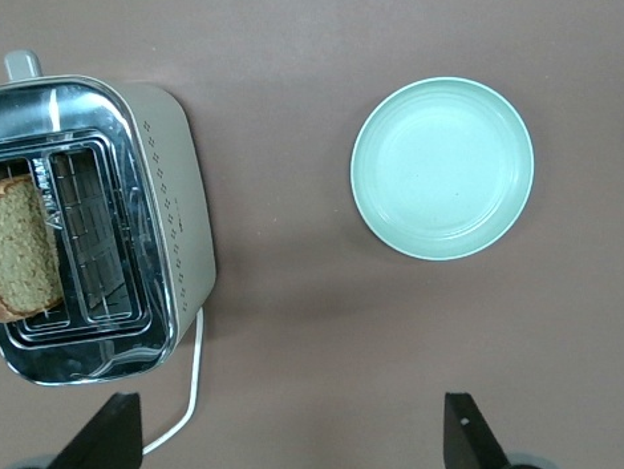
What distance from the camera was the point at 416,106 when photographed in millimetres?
548

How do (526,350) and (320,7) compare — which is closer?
(320,7)

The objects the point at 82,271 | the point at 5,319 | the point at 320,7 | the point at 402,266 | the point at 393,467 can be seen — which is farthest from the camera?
the point at 393,467

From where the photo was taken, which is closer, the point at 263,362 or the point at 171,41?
the point at 171,41

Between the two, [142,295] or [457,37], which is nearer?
[142,295]

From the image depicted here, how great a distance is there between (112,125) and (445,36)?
13.93 inches

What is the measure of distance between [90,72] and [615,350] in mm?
689

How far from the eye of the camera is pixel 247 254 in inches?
23.56

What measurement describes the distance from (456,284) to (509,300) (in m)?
0.07

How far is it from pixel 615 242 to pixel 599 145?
4.57 inches

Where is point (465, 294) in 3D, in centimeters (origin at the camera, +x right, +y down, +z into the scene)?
(18.1, 7.0, 60.5)

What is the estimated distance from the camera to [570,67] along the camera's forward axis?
54.1 centimetres

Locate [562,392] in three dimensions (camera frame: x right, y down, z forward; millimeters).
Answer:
(309, 195, 632)

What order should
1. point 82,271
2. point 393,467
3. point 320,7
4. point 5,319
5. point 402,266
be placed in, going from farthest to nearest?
point 393,467, point 402,266, point 320,7, point 82,271, point 5,319

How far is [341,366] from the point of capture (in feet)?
2.06

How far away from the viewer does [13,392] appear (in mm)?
645

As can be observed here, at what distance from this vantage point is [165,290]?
42.7cm

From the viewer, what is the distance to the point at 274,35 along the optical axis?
0.54 metres

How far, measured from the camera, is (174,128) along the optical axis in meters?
0.50

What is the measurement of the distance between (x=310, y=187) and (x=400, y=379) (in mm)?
259

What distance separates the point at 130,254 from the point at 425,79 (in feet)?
1.15

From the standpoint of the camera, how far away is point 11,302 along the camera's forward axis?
0.39 meters

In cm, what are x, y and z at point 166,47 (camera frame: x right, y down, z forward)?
(-15.6, -20.1, 54.5)
